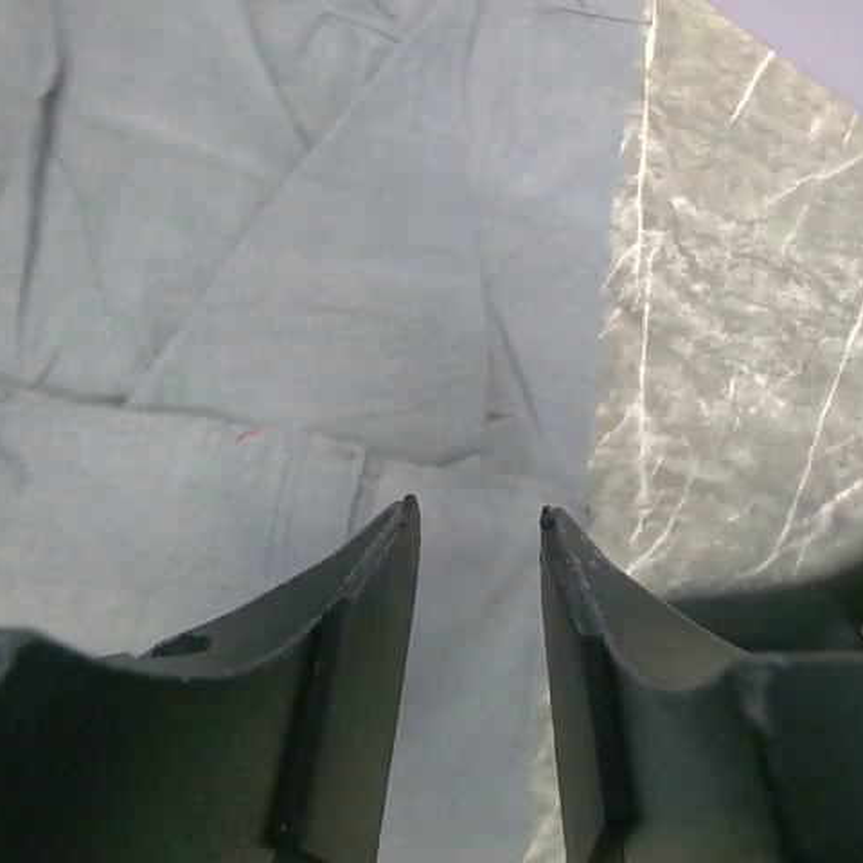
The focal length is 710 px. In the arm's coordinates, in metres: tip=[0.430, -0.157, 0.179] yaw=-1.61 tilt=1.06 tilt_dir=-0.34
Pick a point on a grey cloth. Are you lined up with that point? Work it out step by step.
Grey cloth: at (270, 250)
Going straight down, the gripper lands at: (312, 512)
Offset right in the picture ~ -0.020 m
Offset up in the picture ~ 0.108 m
Picture right, in the arm's axes = (cos(yaw), sin(yaw)) = (cos(-1.61), sin(-1.61)) = (-0.039, -0.999)
Picture up, in the arm's axes = (-sin(yaw), cos(yaw)) = (0.999, -0.039)
Move = offset right * picture right + offset up * picture up = -0.020 * (-0.039, -0.999) + 0.108 * (0.999, -0.039) = (0.109, 0.016) m
Goal = tip + move = (0.430, -0.157) + (0.109, 0.016) = (0.539, -0.141) m
Length of the move = sqrt(0.109**2 + 0.016**2) = 0.110 m
Lined up (within 0.02 m)? 0.110 >= 0.02, so no
